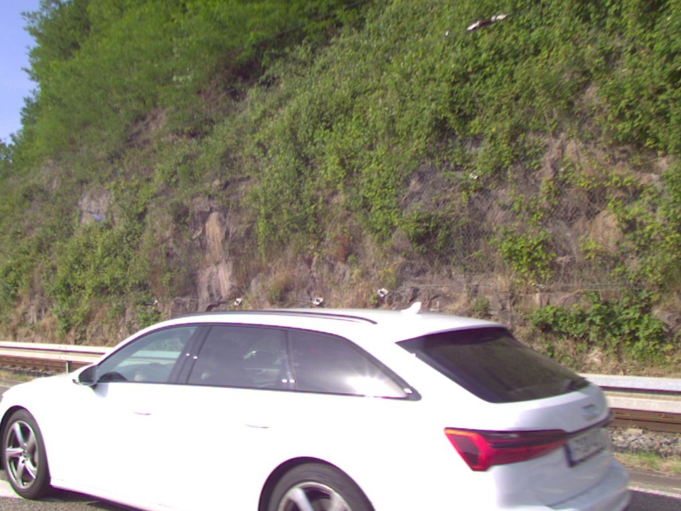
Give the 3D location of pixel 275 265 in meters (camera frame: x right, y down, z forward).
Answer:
(-1.84, 0.25, 18.87)

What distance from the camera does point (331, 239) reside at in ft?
58.5

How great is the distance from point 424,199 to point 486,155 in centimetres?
158

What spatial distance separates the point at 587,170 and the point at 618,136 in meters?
0.80

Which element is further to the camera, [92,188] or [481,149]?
[92,188]

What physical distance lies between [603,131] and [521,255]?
2.77m

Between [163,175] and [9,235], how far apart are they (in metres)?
15.8

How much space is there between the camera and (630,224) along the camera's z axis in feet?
46.0

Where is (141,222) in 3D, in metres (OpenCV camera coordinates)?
(-6.92, -1.11, 22.87)

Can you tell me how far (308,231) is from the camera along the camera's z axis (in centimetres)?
1824

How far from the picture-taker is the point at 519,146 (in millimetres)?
15261

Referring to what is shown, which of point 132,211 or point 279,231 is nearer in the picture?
point 279,231

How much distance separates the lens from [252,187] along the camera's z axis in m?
19.4

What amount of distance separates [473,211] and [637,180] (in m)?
3.14

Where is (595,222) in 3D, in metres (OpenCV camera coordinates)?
(5.06, -0.62, 14.65)

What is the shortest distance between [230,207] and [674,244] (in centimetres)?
1135

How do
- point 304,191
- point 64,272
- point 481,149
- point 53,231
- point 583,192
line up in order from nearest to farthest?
point 583,192 < point 481,149 < point 304,191 < point 64,272 < point 53,231

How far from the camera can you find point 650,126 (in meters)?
13.8

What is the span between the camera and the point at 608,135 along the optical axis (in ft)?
46.7

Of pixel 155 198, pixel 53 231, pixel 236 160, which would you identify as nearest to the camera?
pixel 155 198

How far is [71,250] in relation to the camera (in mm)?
24851

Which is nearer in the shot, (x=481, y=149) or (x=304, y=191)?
(x=481, y=149)

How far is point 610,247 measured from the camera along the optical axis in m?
14.3
